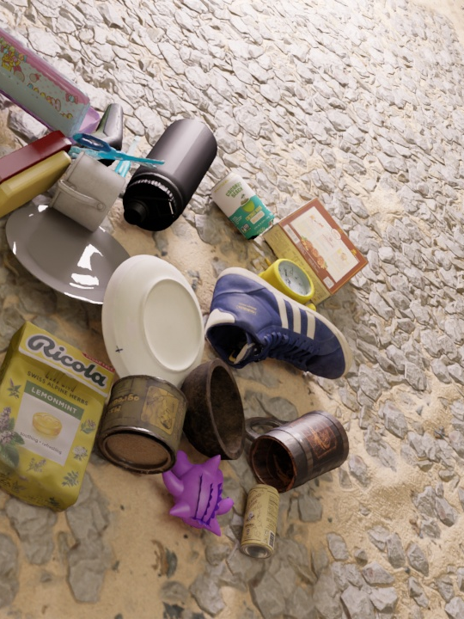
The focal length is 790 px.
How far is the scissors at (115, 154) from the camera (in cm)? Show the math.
Edge pixels: (74, 142), (164, 162)
True size across the line of sight ~ 11.6 cm
Apparent size = sqrt((164 - 74)**2 + (162 - 142)**2) = 92 px
Distance = focal length * true size / apparent size = 790 * 11.6 / 92 = 99.6 cm
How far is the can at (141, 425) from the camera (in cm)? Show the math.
Edge pixels: (153, 376), (130, 471)
True size across the line of sight ~ 10.8 cm
Apparent size = sqrt((153 - 130)**2 + (471 - 376)**2) = 98 px
Distance = focal length * true size / apparent size = 790 * 10.8 / 98 = 87.1 cm
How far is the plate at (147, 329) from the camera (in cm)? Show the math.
Edge pixels: (153, 256), (153, 377)
True size across the line of sight ~ 14.8 cm
Apparent size = 377 - 256 = 121 px
Distance = focal length * true size / apparent size = 790 * 14.8 / 121 = 96.6 cm
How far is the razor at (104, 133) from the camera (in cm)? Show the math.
Edge pixels: (109, 104), (106, 165)
True size across the line of sight ~ 8.7 cm
Apparent size = sqrt((109 - 106)**2 + (165 - 104)**2) = 61 px
Distance = focal length * true size / apparent size = 790 * 8.7 / 61 = 112.7 cm
